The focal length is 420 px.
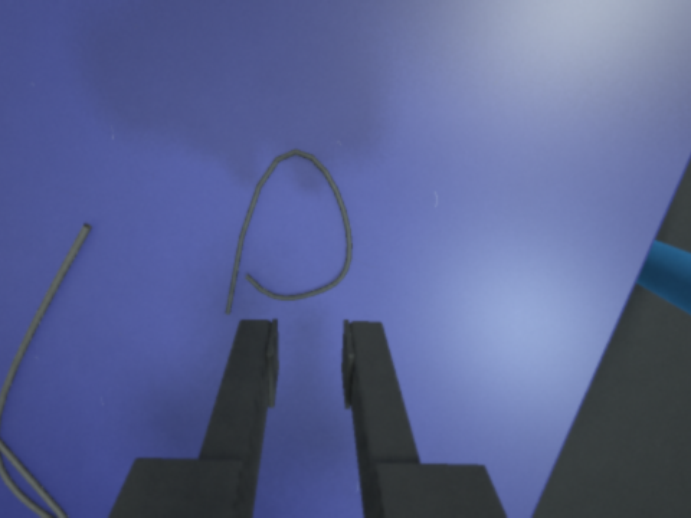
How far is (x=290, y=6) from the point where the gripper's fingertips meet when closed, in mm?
170

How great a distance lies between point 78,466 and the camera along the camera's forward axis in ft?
1.00

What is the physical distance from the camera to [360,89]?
211 mm

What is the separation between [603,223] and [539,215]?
29mm

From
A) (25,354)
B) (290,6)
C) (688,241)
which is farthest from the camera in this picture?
(688,241)

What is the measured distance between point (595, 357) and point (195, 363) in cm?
23.1

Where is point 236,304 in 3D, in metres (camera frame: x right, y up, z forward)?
(-0.068, -0.028, 0.251)

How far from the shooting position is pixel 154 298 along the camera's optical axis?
25.8 centimetres

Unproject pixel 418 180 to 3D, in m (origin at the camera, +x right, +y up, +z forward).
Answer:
(0.036, 0.040, 0.219)

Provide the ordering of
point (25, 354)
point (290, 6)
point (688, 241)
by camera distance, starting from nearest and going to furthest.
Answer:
point (290, 6), point (25, 354), point (688, 241)

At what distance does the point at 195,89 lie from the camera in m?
0.22

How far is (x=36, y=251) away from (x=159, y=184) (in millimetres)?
107

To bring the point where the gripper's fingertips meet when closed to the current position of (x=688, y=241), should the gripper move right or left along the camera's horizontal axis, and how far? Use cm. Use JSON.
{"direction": "right", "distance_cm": 71.3}

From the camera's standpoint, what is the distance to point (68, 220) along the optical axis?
253 millimetres

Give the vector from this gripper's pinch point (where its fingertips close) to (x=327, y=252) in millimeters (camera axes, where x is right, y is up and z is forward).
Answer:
(0, 30, 104)

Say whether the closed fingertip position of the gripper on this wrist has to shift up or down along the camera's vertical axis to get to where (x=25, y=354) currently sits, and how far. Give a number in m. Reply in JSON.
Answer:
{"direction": "down", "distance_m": 0.044}

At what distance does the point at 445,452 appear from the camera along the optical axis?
0.842ft

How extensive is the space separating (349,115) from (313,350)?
13.6cm

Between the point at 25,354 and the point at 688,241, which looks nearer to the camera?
the point at 25,354

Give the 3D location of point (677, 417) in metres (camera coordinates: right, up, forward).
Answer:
(0.751, -0.364, 1.035)

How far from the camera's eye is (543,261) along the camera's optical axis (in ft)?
0.72

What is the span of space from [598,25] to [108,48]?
0.24m

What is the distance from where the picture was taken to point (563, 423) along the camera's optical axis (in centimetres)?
24.2

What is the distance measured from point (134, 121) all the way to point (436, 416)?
0.25 metres

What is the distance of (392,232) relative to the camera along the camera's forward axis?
22.7 cm
